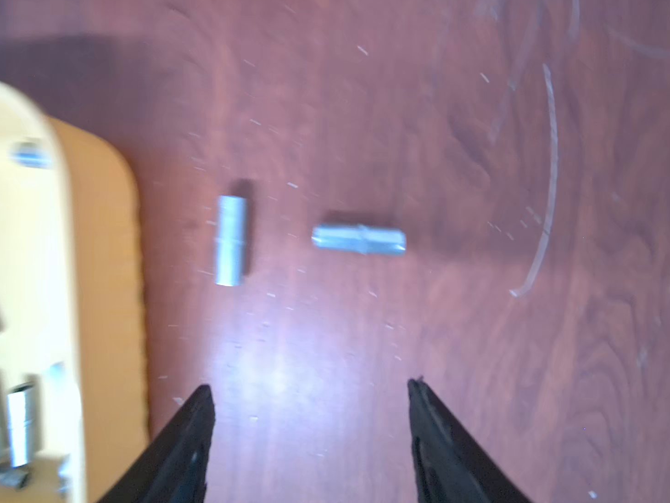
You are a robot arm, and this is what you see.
(1) Tool tip moves 7 inches along its heading. Still short of the long silver socket near (232,206) afterwards?
Solution: no
(2) In image space from the wrist cam, does the gripper go up or down toward the long silver socket near (232,206)?
Solution: up
(3) Is the long silver socket near (232,206) on the gripper's right or left side?
Solution: left
